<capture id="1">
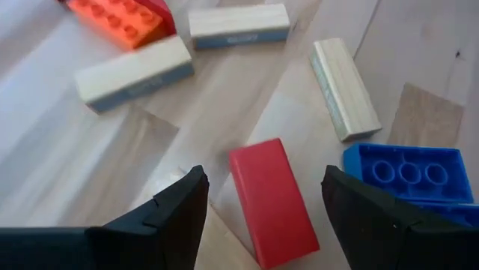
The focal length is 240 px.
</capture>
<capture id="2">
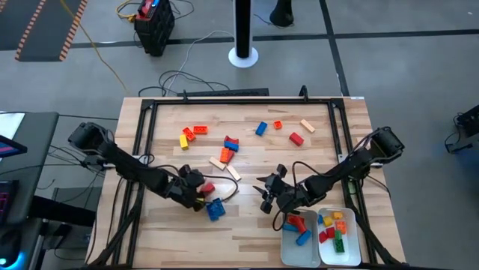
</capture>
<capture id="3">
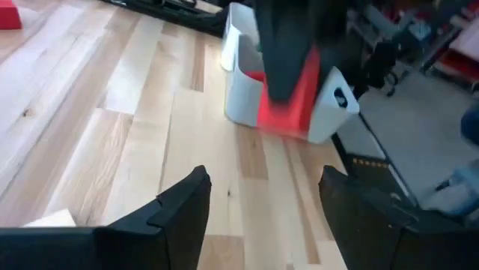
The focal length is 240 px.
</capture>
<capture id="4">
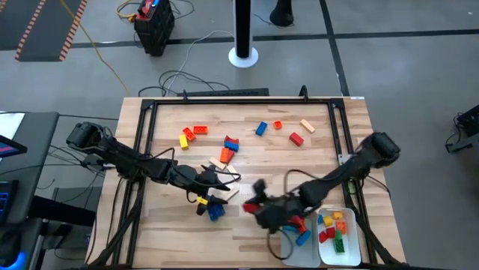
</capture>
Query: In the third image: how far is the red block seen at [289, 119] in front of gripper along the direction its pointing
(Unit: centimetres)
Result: 5.6 cm.
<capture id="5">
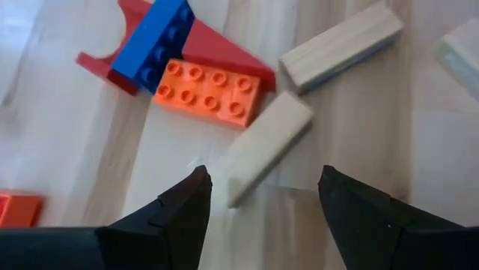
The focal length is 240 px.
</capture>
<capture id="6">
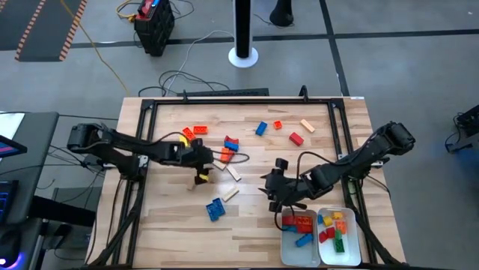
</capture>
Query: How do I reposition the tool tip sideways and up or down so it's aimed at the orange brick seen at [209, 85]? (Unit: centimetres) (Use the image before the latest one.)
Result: Left: 3.0 cm and up: 3.4 cm.
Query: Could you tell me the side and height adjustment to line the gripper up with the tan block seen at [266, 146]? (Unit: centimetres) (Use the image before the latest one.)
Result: Right: 0.4 cm and up: 0.2 cm.
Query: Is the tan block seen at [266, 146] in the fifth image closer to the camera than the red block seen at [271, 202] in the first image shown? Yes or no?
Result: No.
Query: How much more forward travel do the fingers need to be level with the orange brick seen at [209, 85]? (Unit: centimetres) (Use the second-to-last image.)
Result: 5.5 cm.
